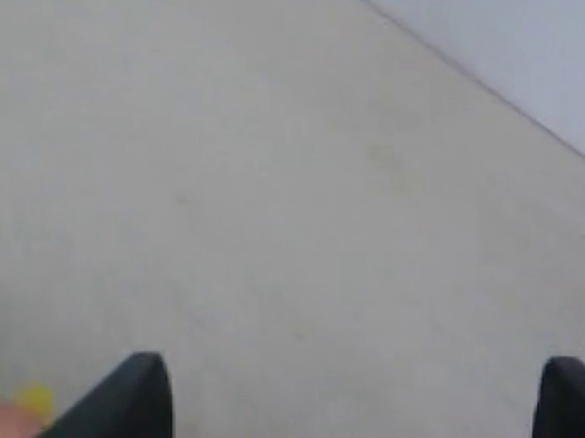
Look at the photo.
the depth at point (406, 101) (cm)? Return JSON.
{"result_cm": 47.1}
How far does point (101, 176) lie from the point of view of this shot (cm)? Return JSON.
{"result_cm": 41.7}
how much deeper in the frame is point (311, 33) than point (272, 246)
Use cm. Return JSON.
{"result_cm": 12.4}
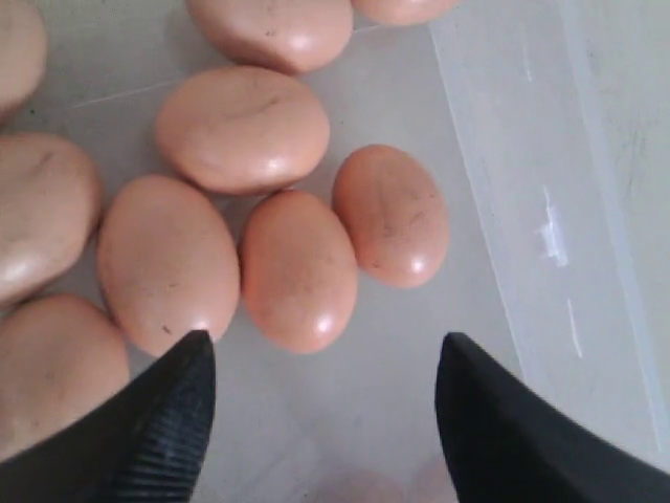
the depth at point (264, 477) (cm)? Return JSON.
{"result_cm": 21.2}
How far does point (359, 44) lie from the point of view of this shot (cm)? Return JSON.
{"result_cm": 23.6}
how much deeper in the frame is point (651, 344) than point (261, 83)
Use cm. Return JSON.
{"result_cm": 16.5}
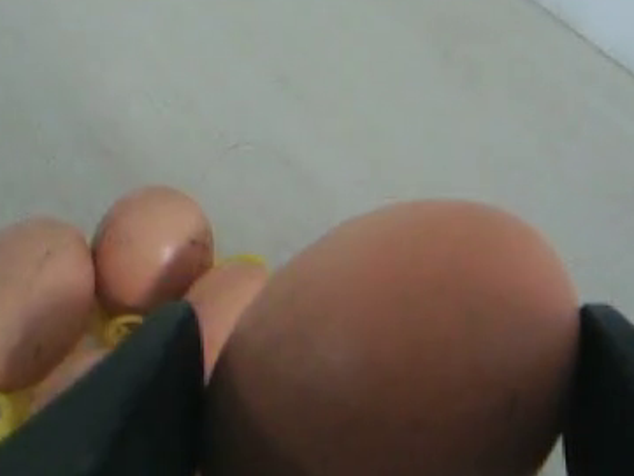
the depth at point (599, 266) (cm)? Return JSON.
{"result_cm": 39.7}
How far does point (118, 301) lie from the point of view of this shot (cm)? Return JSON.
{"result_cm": 30.2}
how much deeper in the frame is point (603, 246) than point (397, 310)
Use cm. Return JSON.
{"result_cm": 30.4}
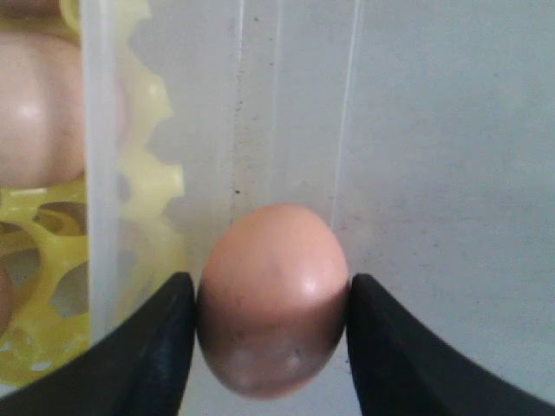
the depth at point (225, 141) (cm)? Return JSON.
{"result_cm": 14.4}
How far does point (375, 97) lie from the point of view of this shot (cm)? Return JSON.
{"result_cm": 12.9}
